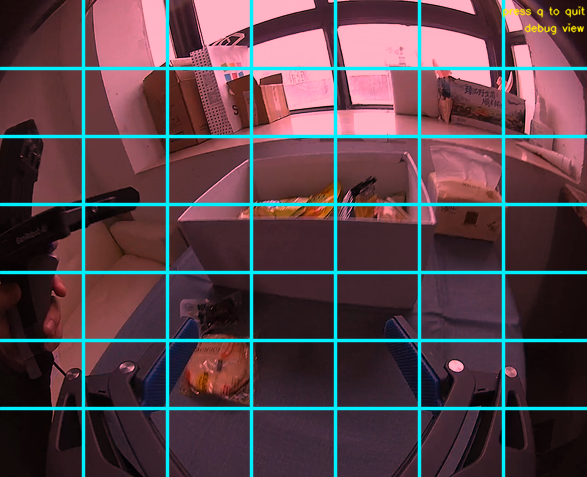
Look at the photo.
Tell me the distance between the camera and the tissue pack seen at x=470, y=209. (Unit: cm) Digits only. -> 26.0
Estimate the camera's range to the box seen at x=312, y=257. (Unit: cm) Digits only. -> 22.7
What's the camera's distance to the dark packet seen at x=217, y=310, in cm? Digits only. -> 27.4
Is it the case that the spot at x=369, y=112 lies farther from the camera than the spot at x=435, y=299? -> Yes
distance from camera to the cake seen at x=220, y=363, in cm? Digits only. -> 21.1
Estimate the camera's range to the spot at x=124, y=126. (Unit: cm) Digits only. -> 62.1
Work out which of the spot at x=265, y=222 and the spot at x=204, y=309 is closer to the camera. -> spot at x=265, y=222
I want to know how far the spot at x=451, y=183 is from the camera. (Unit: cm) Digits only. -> 27.8
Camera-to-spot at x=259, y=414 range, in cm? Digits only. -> 18.1
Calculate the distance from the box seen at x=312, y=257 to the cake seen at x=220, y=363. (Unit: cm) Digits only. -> 14.9
